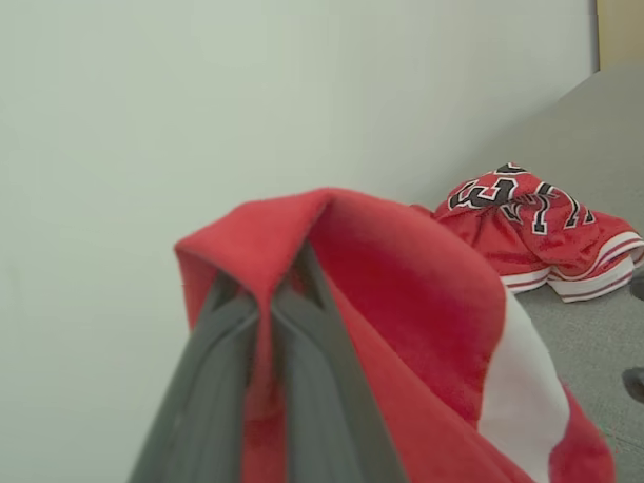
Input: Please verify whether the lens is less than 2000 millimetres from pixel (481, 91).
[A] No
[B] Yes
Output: B
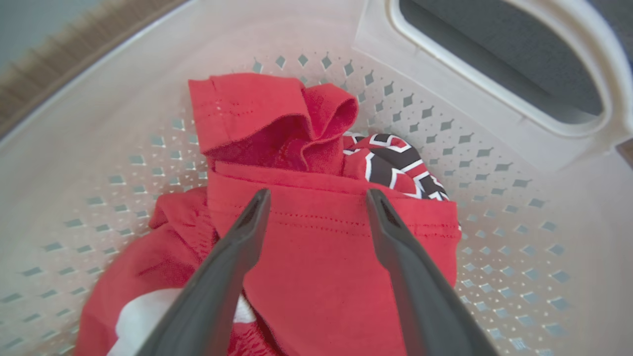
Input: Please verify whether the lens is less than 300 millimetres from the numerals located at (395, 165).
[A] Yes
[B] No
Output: A
